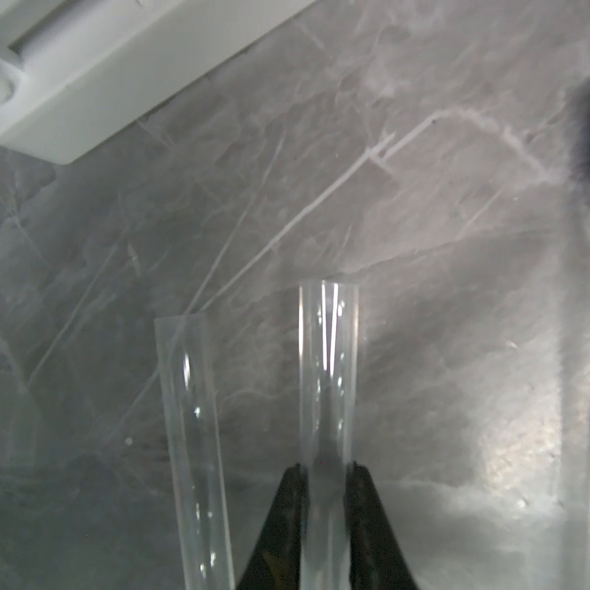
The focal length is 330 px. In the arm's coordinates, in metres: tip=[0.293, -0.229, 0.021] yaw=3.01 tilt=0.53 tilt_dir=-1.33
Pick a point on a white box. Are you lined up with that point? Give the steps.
White box: at (80, 75)
Spot straight below the gripper: (334, 483)
Error right in the image ≈ -0.067 m
Error up in the image ≈ 0.108 m
Image right, in the arm's axes = (cos(yaw), sin(yaw)) = (cos(3.01), sin(3.01)) = (-0.991, 0.131)
Image up, in the arm's axes = (-sin(yaw), cos(yaw)) = (-0.131, -0.991)
Move = error right · image right + error up · image up = -0.067 · (-0.991, 0.131) + 0.108 · (-0.131, -0.991) = (0.052, -0.116) m
New position = tip + move = (0.293, -0.229) + (0.052, -0.116) = (0.345, -0.345) m
Length of the move = √(0.052² + (-0.116)²) = 0.127 m
Lined up (within 0.02 m)? 0.127 ≥ 0.02, so no
